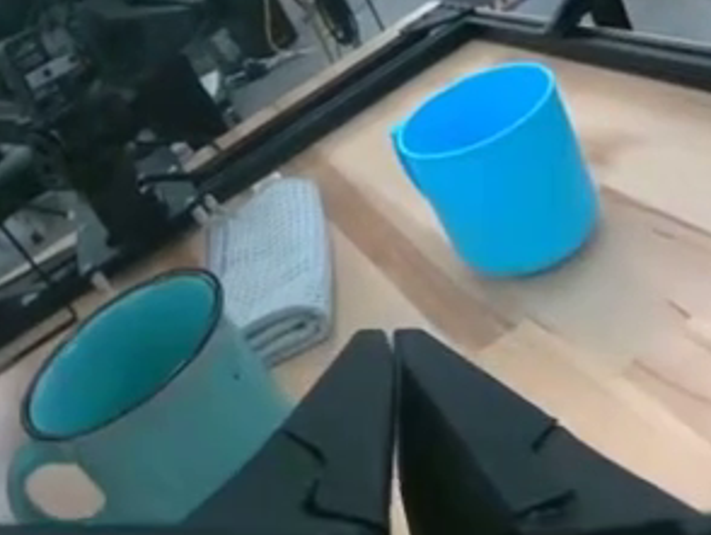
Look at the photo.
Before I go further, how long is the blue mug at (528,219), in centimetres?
11.6
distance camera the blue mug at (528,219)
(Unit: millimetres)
398
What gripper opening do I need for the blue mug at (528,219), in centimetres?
7.9
